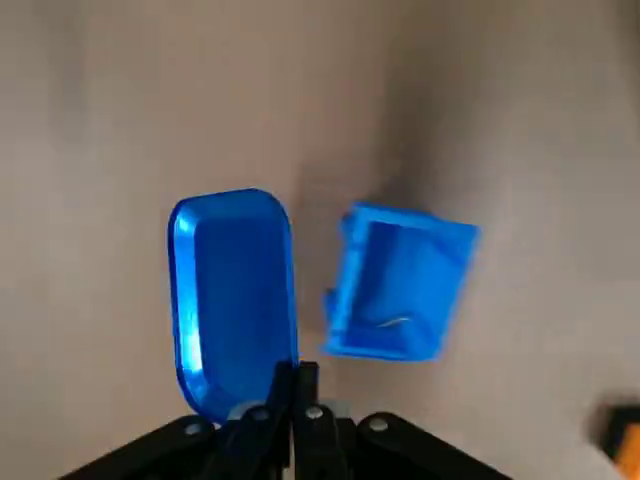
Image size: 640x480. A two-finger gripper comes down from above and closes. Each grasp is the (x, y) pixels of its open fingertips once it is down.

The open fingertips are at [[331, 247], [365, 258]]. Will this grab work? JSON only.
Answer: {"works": true}

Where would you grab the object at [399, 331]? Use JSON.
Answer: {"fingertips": [[324, 278], [358, 283]]}

